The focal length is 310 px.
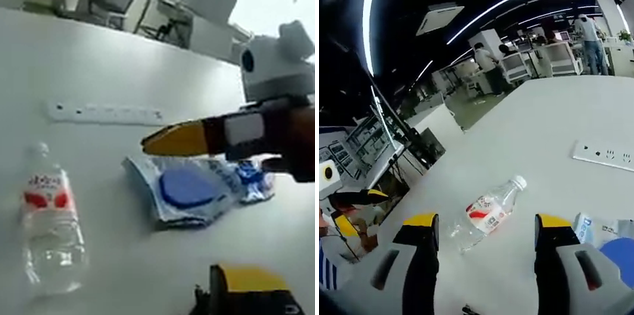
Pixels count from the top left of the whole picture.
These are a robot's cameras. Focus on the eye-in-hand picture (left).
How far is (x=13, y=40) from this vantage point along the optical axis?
0.634 m

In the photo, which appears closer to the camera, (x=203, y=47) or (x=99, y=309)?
(x=99, y=309)

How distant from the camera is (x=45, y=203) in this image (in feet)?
0.861

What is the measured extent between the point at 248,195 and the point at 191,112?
288 millimetres

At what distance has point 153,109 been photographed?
2.190ft

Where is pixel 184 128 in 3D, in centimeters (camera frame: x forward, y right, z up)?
(24.7, 2.2, 2.2)

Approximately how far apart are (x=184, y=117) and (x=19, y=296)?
21.93 inches

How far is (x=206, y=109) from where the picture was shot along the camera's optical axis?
2.739 ft

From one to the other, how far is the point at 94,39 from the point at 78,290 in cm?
81.5

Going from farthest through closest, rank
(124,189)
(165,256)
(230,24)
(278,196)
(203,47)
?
(230,24), (203,47), (278,196), (124,189), (165,256)

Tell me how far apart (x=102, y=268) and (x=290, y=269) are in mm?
328

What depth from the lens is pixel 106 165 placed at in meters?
0.438

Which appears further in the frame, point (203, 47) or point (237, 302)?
point (203, 47)

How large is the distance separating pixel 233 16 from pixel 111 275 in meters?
3.001

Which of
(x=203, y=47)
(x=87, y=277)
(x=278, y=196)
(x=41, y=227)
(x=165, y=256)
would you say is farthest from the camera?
(x=203, y=47)

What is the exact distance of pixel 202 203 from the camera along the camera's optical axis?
0.464m

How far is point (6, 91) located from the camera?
457 mm

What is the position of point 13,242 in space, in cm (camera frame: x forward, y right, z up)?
(27.0, -13.5, -8.5)

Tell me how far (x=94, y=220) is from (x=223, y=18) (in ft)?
9.644

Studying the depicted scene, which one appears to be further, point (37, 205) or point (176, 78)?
point (176, 78)

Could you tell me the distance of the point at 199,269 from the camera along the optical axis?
36.7 cm

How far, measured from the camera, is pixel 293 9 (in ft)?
7.690

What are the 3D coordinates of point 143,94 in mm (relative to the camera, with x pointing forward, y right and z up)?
(705, -30, 143)
